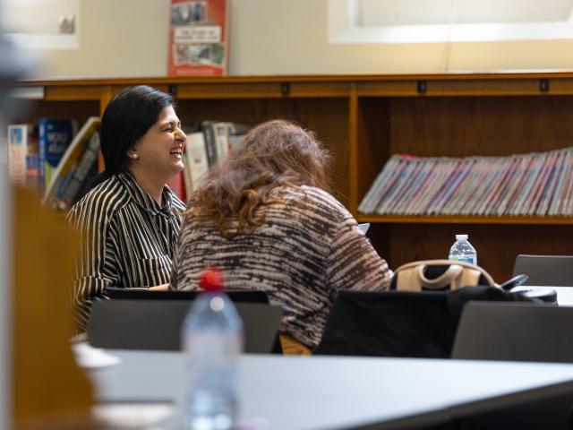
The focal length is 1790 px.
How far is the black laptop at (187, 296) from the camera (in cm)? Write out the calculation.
Endpoints: (106, 294), (268, 297)
Physical size ≈ 35.7 cm
Apparent size = √((268 − 106)² + (297 − 294)²) = 162 px
Depth = focal length × physical size / apparent size = 1790 × 35.7 / 162 = 394.5 cm
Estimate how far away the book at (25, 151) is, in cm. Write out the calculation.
Endpoints: (21, 124), (23, 184)
Physical size ≈ 27.7 cm
Apparent size = √((23 − 21)² + (184 − 124)²) = 60 px
Depth = focal length × physical size / apparent size = 1790 × 27.7 / 60 = 826.4 cm
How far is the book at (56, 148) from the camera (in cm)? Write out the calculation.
Endpoints: (45, 118), (45, 189)
Physical size ≈ 32.5 cm
Apparent size = 189 − 118 = 71 px
Depth = focal length × physical size / apparent size = 1790 × 32.5 / 71 = 819.4 cm
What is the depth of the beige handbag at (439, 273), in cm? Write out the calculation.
Endpoints: (391, 283), (493, 279)
Physical size ≈ 22.7 cm
Apparent size = √((493 − 391)² + (283 − 279)²) = 102 px
Depth = focal length × physical size / apparent size = 1790 × 22.7 / 102 = 398.4 cm
